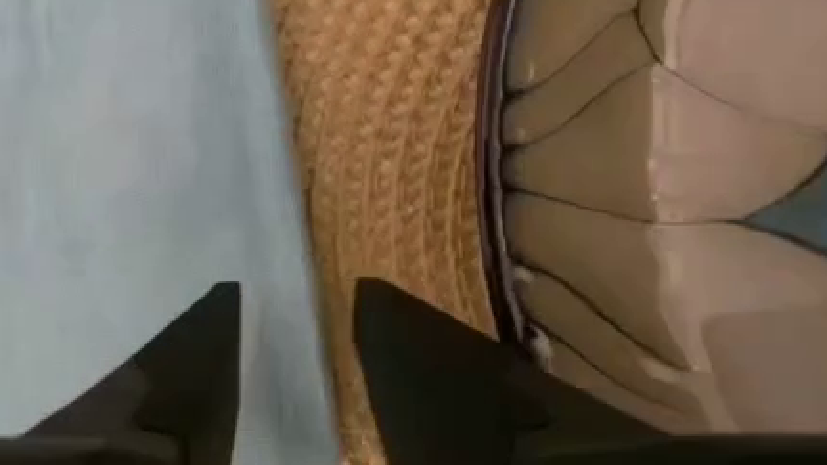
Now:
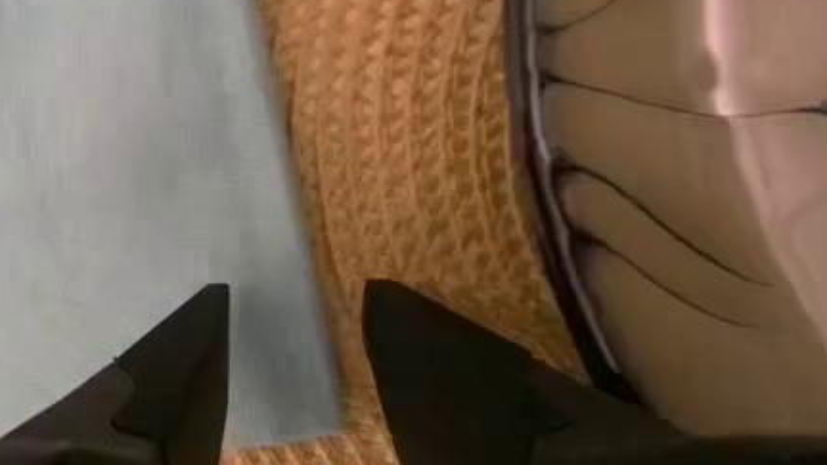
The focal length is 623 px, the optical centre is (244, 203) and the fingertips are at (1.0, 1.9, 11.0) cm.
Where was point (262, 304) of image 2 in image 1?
[272, 348]
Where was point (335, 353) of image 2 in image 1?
[335, 390]
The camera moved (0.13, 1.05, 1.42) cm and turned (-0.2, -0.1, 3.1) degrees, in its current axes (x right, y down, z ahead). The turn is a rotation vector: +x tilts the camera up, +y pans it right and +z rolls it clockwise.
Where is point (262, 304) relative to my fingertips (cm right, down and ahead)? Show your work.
Match in image 1: (272, 348)
Lens distortion: small
Without the rotation = (272, 348) rotated by (0.2, 0.1, -3.1) degrees = (281, 344)
Shift in y = 344 - 304 = 40 px
Pixels from centre = 344 - 203 = 141 px
Depth = (focal length * move down - pixels from centre * move ahead) / shift = (623 * 1.05 - 141 * 1.42) / 40 = (654.15 - 200.22) / 40 = 453.93 / 40 = 11.3 cm
Right of the camera = (x - centre x) * depth / focal length = (262 - 244) * 11.3 / 623 = 0.3 cm
Down from the camera = (y - centre y) * depth / focal length = (304 - 203) * 11.3 / 623 = 1.8 cm
Offset = (right, down, depth) - fingertips = (0.3, 1.8, 11.3) - (1.0, 1.9, 11.0) = (-0.7, -0.1, 0.3) cm
Is that point where the fingertips would close? yes
